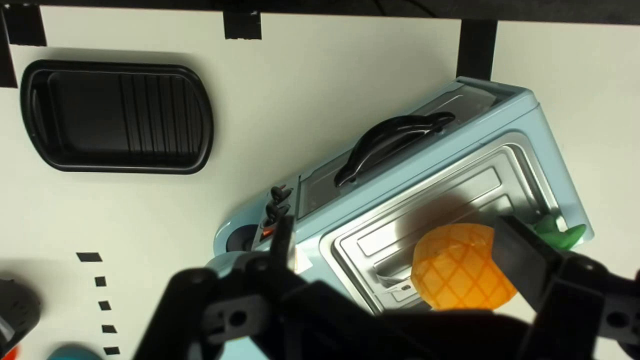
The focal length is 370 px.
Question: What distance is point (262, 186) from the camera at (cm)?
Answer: 57.0 cm

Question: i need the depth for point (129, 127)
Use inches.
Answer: 20.9 in

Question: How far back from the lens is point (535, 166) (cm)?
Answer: 36.0 cm

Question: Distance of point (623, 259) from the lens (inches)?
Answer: 24.8 in

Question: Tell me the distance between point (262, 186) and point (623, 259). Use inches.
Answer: 24.6 in

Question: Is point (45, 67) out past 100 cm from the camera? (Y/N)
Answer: N

